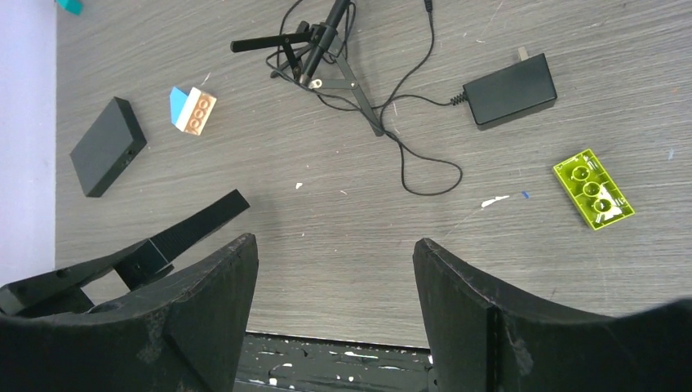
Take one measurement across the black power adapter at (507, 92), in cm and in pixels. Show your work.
Actual size ≈ 4.8 cm
Opposite edges: (494, 72), (522, 116)
Apparent size = sqrt((522 - 494)^2 + (116 - 72)^2) = 52 px
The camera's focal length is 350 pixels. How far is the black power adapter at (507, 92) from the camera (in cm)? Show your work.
Distance = focal length * actual size / apparent size = 350 * 4.8 / 52 = 32.3 cm
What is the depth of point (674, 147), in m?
0.293
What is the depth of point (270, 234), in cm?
47.0
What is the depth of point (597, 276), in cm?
31.2
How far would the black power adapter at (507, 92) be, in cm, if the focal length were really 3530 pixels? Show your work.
Distance = focal length * actual size / apparent size = 3530 * 4.8 / 52 = 325.8 cm
